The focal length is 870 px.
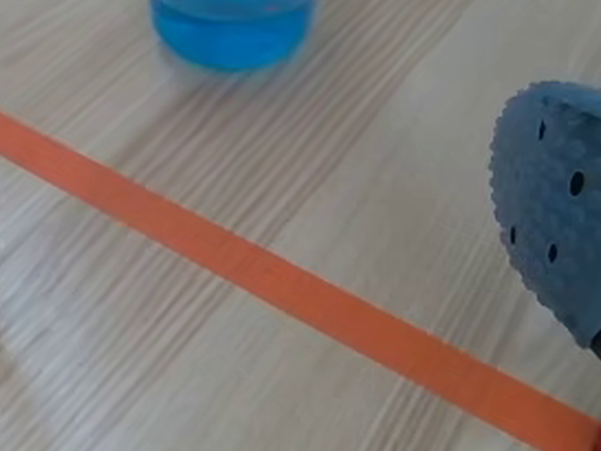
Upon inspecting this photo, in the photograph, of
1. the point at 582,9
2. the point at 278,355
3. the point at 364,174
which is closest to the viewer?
the point at 278,355

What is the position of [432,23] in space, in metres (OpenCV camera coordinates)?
(0.064, -0.101, 0.436)

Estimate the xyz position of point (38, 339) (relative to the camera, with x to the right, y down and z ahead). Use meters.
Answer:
(-0.090, 0.040, 0.293)

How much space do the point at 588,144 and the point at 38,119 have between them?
298 mm

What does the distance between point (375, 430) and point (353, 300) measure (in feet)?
0.164

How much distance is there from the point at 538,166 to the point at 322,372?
18.8 cm

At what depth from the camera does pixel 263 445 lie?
27.7cm

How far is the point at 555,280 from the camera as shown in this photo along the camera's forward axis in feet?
0.389

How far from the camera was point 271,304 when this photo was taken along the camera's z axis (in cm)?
31.3

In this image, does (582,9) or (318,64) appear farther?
(582,9)

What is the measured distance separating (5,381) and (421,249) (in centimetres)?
15.8

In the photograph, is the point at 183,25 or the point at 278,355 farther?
the point at 183,25

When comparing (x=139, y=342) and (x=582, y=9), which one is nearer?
(x=139, y=342)

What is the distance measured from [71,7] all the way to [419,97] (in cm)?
17.8

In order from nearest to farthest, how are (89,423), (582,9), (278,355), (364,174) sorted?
(89,423)
(278,355)
(364,174)
(582,9)

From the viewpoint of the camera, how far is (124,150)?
35.7cm

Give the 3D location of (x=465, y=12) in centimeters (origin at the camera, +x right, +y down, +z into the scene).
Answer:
(8.2, -10.8, 44.6)

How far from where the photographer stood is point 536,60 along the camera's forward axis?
1.387ft

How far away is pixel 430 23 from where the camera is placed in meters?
0.436

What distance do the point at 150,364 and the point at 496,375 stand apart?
0.372ft

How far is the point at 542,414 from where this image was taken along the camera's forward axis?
11.67 inches

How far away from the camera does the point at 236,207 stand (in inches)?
13.46

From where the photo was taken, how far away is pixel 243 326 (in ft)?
1.003
